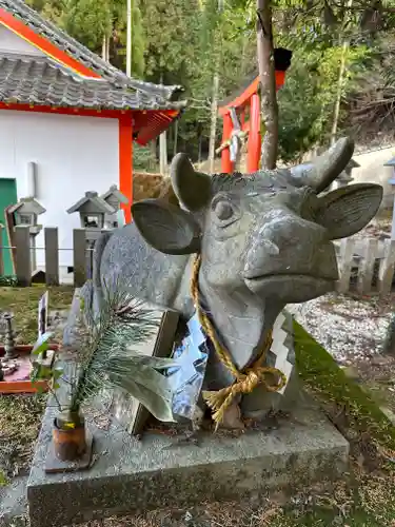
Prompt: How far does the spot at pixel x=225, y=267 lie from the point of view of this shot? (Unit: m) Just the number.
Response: 1.659

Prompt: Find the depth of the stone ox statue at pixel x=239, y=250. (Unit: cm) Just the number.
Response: 162.9

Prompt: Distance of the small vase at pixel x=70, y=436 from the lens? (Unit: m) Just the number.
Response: 1.717

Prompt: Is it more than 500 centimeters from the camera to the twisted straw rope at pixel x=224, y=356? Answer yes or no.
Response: No.

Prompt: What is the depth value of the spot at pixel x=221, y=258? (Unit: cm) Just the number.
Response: 167.8

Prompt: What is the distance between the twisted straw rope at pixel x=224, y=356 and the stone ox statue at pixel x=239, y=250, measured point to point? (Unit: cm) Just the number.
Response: 34.7

